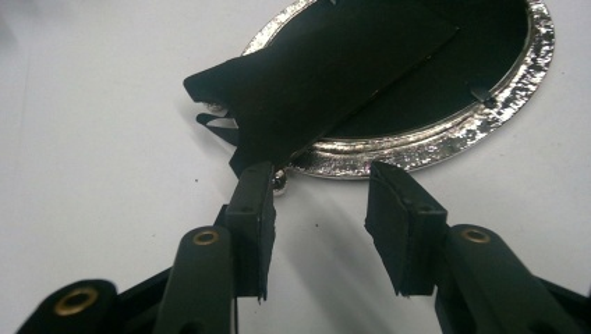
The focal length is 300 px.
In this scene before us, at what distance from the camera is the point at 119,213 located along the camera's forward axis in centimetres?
13.0

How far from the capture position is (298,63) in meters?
0.142

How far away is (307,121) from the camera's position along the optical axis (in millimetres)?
125

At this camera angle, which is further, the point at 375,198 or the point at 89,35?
the point at 89,35

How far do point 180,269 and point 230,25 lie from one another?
0.533ft

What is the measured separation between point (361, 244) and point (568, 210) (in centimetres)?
8.1

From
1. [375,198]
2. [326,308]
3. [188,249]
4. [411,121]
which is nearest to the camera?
[188,249]

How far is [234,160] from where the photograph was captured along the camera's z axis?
4.59 inches

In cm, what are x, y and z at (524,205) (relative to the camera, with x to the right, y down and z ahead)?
(9.1, 1.5, 11.9)

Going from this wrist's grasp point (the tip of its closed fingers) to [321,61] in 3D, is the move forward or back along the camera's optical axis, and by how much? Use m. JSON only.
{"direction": "forward", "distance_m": 0.029}

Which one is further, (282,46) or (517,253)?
(282,46)

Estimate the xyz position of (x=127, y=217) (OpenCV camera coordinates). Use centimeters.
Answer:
(-7.2, 2.2, 12.9)

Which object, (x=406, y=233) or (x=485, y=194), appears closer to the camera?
(x=406, y=233)

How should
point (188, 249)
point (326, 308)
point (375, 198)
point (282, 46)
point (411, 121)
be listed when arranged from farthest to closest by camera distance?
point (282, 46), point (411, 121), point (326, 308), point (375, 198), point (188, 249)

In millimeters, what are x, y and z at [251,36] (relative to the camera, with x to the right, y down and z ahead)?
(-25, -75, 175)

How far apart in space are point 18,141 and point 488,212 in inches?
8.72

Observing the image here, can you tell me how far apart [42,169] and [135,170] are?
0.048 meters

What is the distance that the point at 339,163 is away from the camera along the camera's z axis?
12.7cm

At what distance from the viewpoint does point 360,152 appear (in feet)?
0.416

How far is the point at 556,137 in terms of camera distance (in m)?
0.131

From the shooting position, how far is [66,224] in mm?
130

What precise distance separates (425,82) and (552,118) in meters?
0.060

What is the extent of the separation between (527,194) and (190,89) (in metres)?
0.150

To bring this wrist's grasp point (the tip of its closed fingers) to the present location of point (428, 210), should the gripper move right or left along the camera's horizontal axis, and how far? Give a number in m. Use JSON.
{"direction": "right", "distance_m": 0.021}

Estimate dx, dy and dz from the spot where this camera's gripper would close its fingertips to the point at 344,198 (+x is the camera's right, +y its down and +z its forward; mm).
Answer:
(12, 7, 13)

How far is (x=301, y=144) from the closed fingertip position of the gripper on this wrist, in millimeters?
18

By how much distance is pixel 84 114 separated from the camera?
15.8 centimetres
